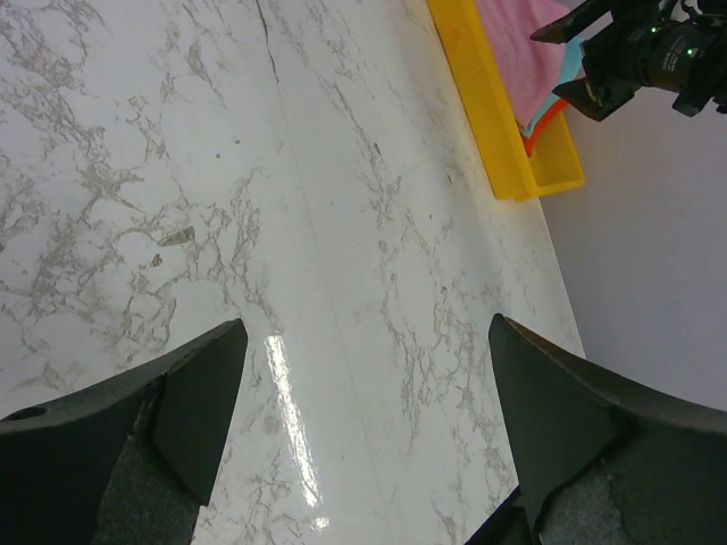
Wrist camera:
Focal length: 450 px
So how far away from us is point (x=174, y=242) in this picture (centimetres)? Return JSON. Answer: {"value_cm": 27.4}
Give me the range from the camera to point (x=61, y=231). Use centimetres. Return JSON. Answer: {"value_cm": 23.2}
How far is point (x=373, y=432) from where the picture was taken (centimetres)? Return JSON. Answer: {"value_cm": 35.3}
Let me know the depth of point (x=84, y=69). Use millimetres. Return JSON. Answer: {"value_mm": 261}
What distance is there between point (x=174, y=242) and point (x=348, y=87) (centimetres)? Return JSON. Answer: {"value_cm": 25.6}
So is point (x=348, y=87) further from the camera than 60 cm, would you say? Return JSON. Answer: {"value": false}
